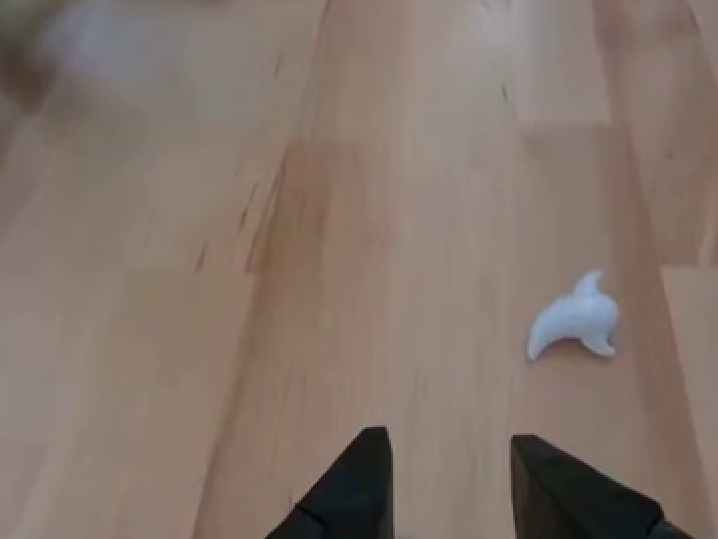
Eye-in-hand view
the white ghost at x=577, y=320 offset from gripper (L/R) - right 36 millimetres
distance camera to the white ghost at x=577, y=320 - 202 millimetres
